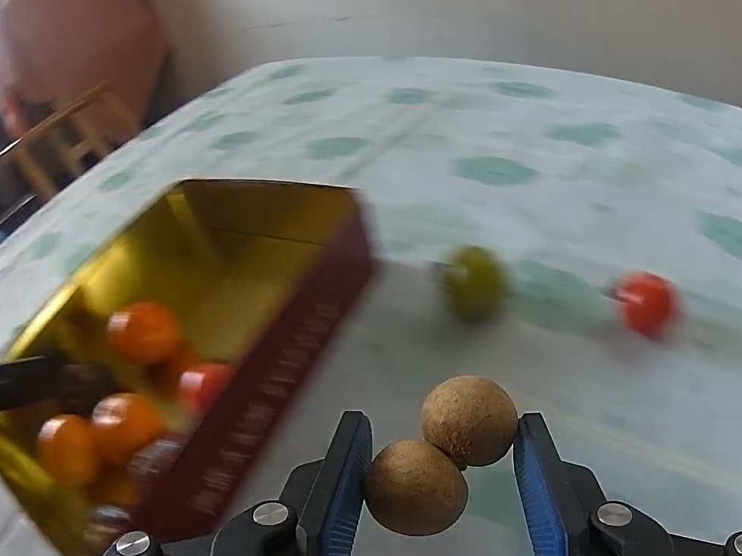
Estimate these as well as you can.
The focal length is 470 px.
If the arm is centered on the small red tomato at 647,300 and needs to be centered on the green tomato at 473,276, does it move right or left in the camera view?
left
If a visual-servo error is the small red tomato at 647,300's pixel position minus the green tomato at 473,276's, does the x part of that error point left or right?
right
